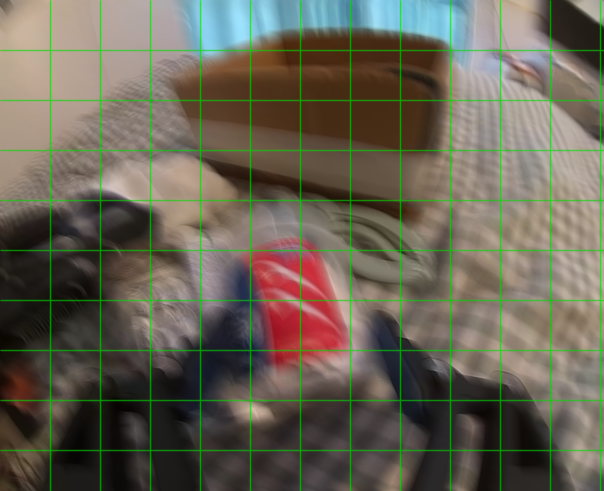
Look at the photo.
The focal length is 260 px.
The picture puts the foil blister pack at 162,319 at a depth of 0.138 metres.
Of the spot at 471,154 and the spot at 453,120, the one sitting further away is the spot at 453,120.
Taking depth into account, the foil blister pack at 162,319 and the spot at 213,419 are 0.067 metres apart.
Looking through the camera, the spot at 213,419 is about 0.111 metres away.
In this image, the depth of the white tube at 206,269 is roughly 0.146 metres.
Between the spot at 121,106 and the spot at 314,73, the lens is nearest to the spot at 314,73.
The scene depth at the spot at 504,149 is 0.200 metres.
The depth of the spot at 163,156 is 0.277 metres.
